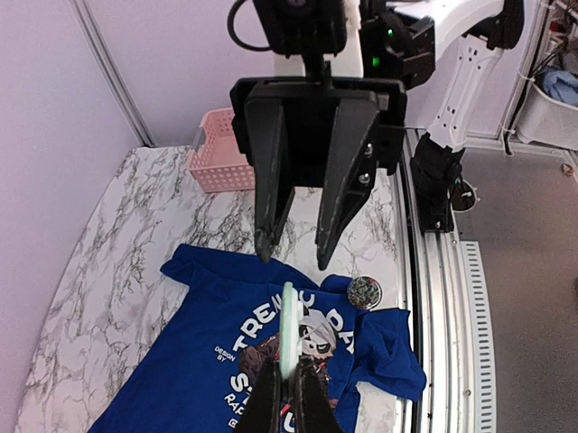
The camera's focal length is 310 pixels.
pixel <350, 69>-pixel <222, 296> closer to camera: Pixel <350, 69>
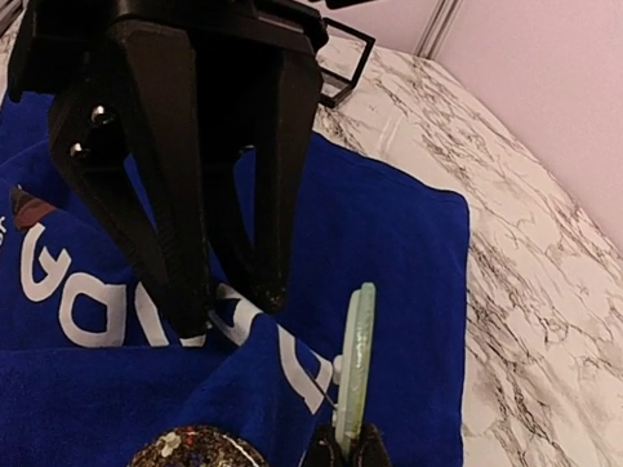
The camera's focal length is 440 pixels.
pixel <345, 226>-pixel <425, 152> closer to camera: Pixel <345, 226>
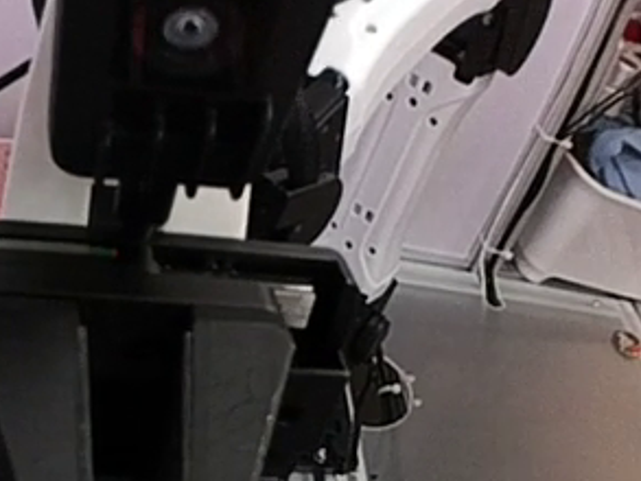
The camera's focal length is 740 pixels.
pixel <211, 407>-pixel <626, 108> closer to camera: Pixel <211, 407>
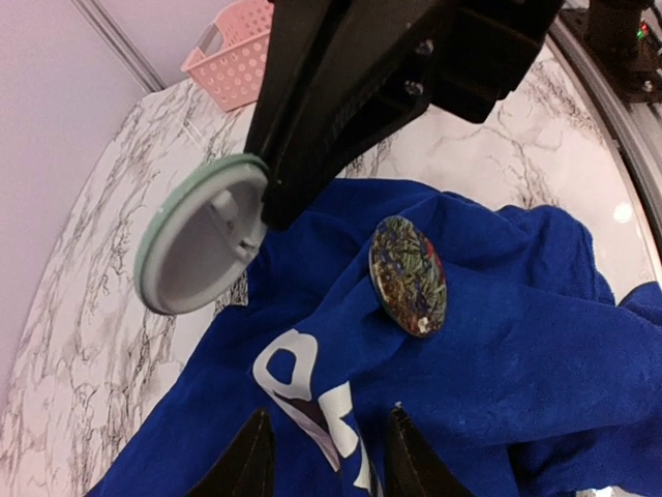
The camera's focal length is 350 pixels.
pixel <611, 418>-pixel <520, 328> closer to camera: Pixel <611, 418>
